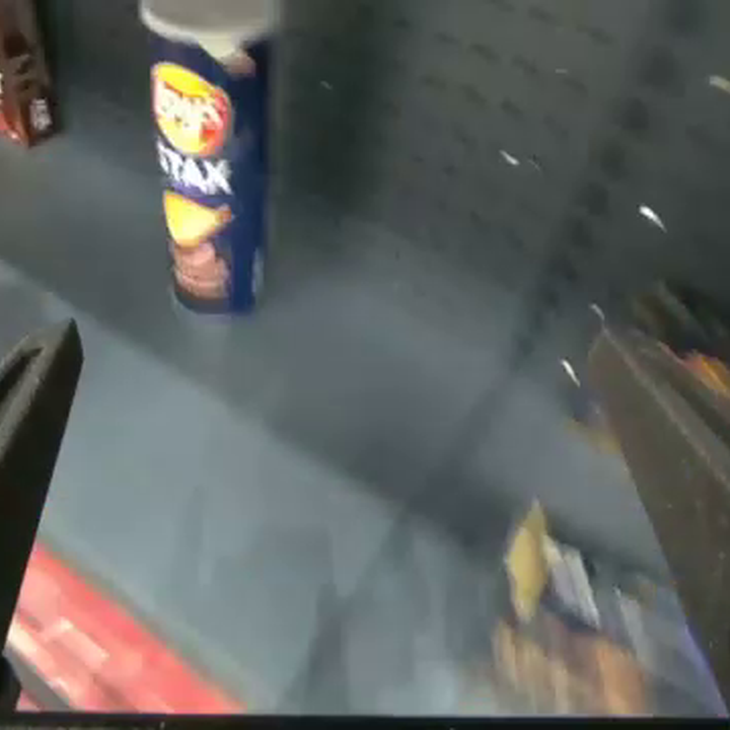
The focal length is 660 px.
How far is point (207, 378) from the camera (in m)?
0.44
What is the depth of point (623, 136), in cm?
33.5
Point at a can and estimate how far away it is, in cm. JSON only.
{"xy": [211, 33], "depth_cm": 31.5}
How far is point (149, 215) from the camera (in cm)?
53.2
